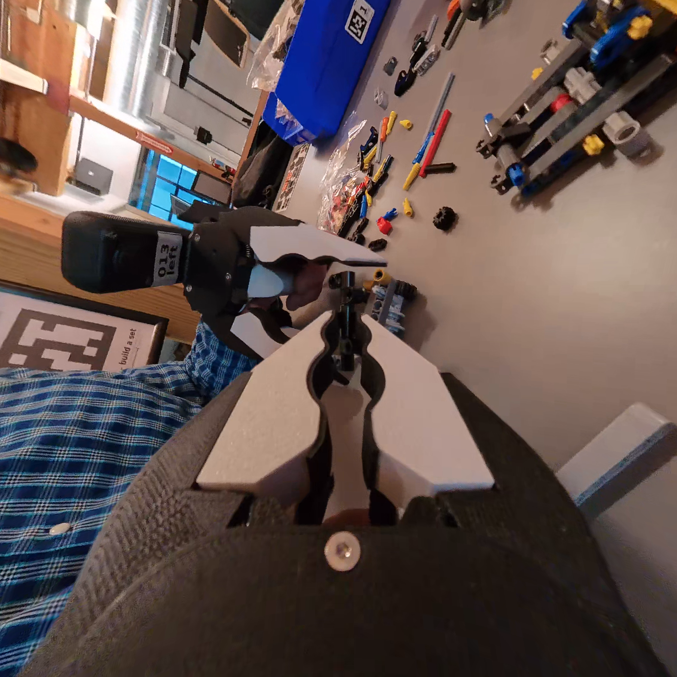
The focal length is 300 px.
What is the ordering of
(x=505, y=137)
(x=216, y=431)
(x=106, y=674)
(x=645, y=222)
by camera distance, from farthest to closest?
(x=505, y=137)
(x=645, y=222)
(x=216, y=431)
(x=106, y=674)

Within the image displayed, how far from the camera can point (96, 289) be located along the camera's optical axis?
176mm

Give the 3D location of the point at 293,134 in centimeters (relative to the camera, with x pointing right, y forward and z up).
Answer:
(-7.8, 54.4, 36.1)

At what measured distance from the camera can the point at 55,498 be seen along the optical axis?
22.3cm

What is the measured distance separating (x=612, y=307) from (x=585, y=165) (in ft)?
0.214

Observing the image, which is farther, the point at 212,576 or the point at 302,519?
the point at 302,519

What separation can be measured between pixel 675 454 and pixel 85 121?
23.553 feet

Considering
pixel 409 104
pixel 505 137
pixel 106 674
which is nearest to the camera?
pixel 106 674

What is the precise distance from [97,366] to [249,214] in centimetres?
60.8

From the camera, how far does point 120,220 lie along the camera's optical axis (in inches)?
7.08

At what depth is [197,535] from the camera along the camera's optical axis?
5.5 centimetres

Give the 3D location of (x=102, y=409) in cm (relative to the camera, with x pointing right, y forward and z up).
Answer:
(-22.6, 29.7, -7.0)

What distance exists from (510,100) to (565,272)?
122 mm

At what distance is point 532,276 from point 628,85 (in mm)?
71

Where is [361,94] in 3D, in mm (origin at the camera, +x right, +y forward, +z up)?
(34, 424, 338)

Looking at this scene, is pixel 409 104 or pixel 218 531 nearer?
pixel 218 531

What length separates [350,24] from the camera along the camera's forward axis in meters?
0.422

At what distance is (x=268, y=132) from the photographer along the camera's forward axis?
0.878m

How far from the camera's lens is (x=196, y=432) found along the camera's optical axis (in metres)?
0.075

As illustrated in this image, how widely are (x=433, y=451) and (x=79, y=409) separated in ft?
1.135

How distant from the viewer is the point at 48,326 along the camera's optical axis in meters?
0.615

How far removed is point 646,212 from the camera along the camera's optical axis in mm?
100

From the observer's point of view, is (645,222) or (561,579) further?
(645,222)
